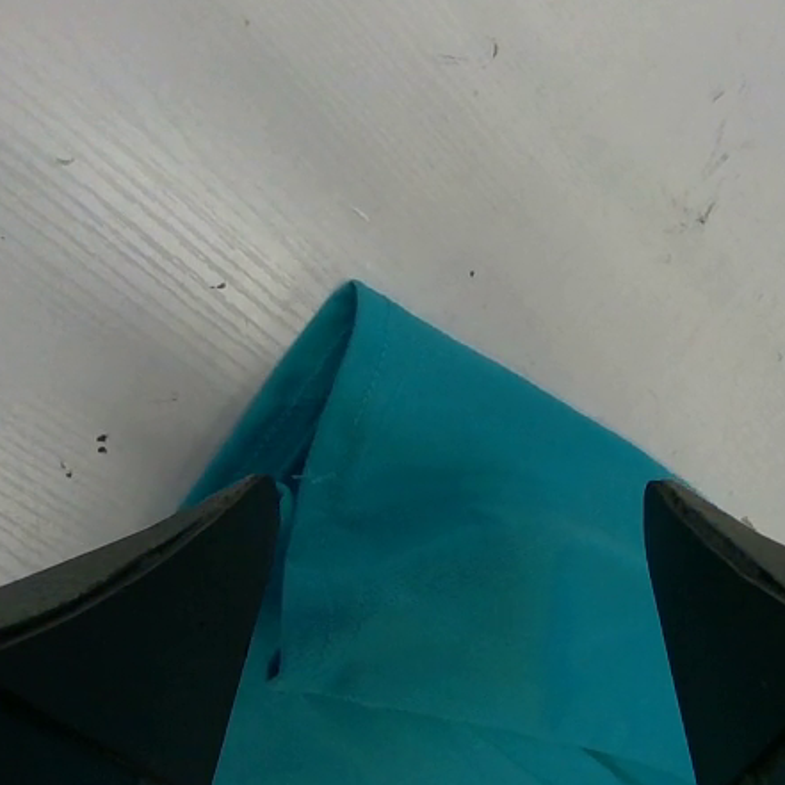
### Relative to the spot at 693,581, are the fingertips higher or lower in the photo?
Higher

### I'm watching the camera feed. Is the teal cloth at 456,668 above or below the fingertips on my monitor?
Below

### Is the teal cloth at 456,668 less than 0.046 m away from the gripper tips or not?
Nope

